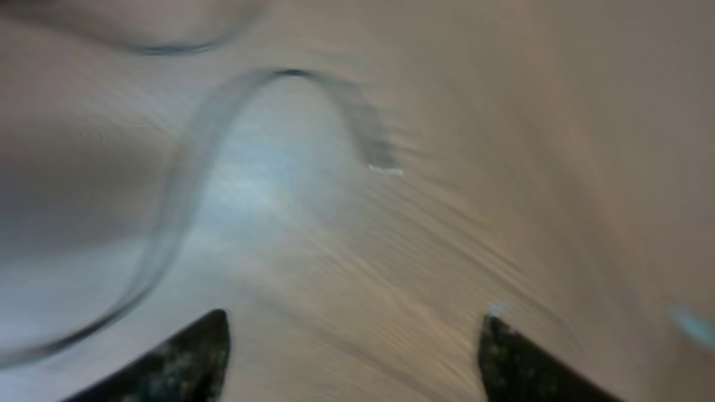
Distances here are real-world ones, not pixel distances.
The straight-line distance between point (x=613, y=365) and point (x=152, y=277) is 38.0in.
Relative to the camera, point (x=613, y=365) sits at a depth of 31.9in.
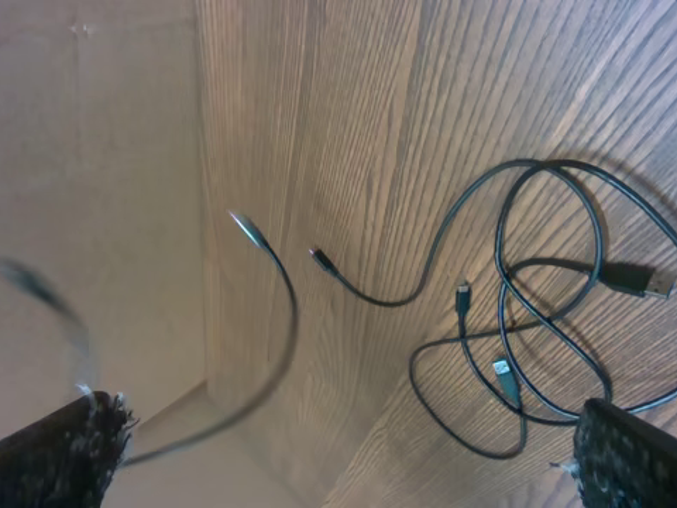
The straight-line distance between point (x=253, y=61) and point (x=119, y=103) is 6.1in.
Relative to the camera, point (x=542, y=179) sits at a depth of 11.8in.
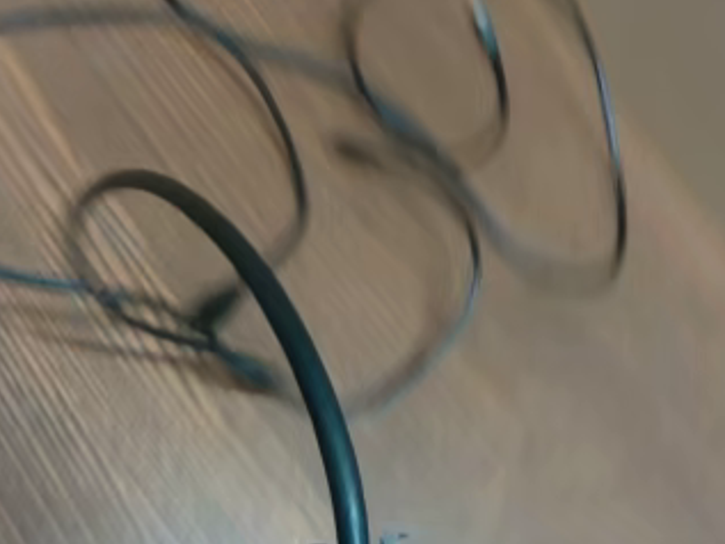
The straight-line distance between point (x=282, y=14) and point (x=309, y=78) is 1.9in.
Relative to the camera, point (x=410, y=264) sits at a depth of 17.0in.
